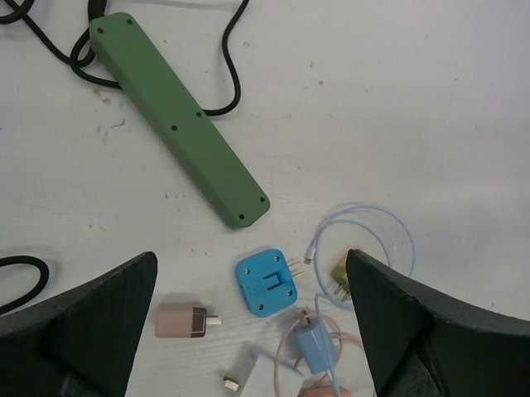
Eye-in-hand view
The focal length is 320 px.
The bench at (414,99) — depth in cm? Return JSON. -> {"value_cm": 47.4}
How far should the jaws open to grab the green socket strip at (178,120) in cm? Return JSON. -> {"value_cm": 5.2}
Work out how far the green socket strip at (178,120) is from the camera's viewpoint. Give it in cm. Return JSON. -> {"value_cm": 32.0}
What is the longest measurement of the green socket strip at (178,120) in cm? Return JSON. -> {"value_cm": 24.8}
